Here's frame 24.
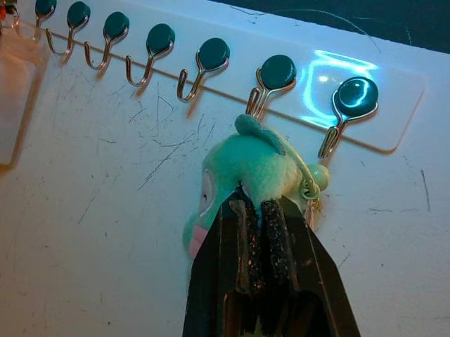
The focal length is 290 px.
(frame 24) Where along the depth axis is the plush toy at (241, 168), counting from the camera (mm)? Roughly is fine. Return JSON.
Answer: {"result_mm": 103}
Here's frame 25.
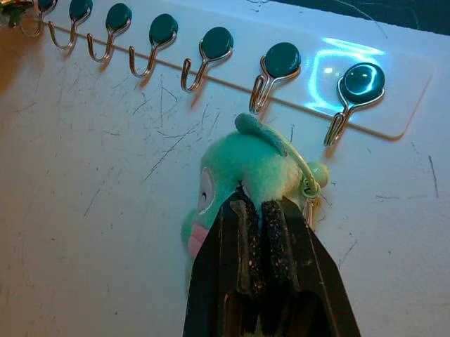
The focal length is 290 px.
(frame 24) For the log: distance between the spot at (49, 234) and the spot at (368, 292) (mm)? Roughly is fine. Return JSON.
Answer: {"result_mm": 206}
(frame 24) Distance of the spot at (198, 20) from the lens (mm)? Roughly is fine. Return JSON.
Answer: {"result_mm": 192}
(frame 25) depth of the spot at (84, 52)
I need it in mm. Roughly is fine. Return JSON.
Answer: {"result_mm": 226}
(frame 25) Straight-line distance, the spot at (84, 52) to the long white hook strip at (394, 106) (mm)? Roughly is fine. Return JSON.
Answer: {"result_mm": 222}
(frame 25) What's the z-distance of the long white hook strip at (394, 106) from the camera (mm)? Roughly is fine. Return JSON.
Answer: {"result_mm": 136}
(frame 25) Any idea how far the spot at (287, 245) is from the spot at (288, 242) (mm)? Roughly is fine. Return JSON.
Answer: {"result_mm": 1}
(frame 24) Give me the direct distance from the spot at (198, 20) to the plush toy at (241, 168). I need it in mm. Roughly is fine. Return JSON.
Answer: {"result_mm": 135}
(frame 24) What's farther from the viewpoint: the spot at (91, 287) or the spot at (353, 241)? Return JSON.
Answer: {"result": "spot at (91, 287)"}
